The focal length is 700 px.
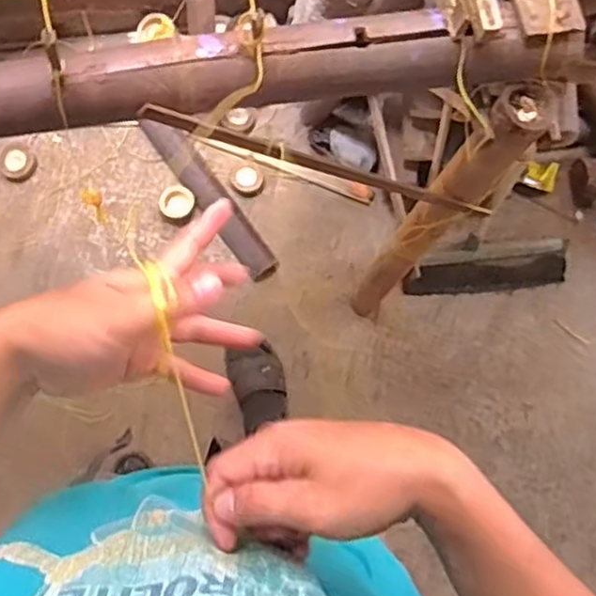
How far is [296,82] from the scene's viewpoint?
652 millimetres

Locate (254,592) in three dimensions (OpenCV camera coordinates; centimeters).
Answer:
(-2.6, 14.8, 38.6)

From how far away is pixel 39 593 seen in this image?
381 mm

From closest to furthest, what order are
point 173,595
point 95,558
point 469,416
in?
1. point 173,595
2. point 95,558
3. point 469,416

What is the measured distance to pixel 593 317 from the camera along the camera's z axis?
1697mm

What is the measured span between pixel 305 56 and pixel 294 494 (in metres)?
0.406

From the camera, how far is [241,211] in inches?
62.68

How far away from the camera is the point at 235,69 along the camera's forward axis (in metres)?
0.642

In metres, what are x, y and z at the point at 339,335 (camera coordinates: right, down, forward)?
(0.082, 0.071, 1.582)

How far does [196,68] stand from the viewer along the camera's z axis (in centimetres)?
63.5

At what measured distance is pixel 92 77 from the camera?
61.0 centimetres

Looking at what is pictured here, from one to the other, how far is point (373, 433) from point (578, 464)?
1.377m

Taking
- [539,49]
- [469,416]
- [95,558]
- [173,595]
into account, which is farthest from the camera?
[469,416]

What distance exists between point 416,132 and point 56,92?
857mm

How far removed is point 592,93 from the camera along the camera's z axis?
1.588 m

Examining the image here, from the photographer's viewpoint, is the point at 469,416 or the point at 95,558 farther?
the point at 469,416

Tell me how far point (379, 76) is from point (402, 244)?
1.743ft

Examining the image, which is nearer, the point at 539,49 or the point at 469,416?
the point at 539,49

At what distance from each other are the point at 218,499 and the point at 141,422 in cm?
109.7

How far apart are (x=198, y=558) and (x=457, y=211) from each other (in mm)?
642

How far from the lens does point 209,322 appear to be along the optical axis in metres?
0.474

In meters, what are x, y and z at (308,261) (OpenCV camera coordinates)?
(0.017, -0.089, 1.584)

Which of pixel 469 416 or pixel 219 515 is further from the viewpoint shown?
pixel 469 416
